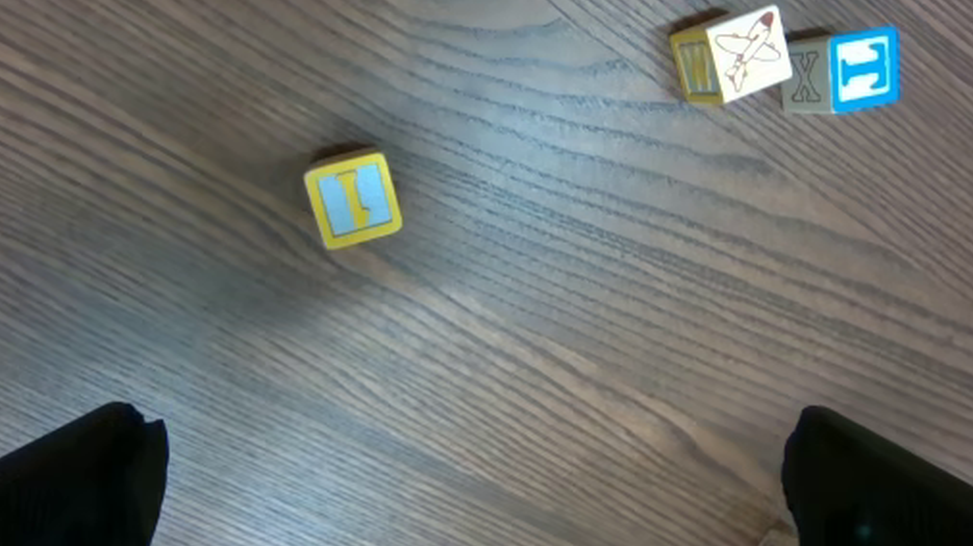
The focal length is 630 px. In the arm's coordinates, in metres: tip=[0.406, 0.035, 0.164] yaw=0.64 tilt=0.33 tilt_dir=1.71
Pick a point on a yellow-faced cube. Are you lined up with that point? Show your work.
Yellow-faced cube: at (349, 187)
Where the gripper would land: (384, 234)
Gap right in the picture ≈ -0.014 m
Gap up in the picture ≈ 0.023 m
Picture right, in the arm's axes = (cos(yaw), sin(yaw)) = (cos(0.64), sin(0.64)) = (0.802, 0.597)
Picture up, in the arm's axes = (-sin(yaw), cos(yaw)) = (-0.597, 0.802)
Move = gap right · picture right + gap up · picture up = -0.014 · (0.802, 0.597) + 0.023 · (-0.597, 0.802) = (-0.025, 0.010) m
Target = tip + move = (0.406, 0.035) + (-0.025, 0.010) = (0.381, 0.045) m
Distance to move = √((-0.025)² + 0.010²) = 0.027 m
Lined up (within 0.02 m)? 0.027 ≥ 0.02, so no
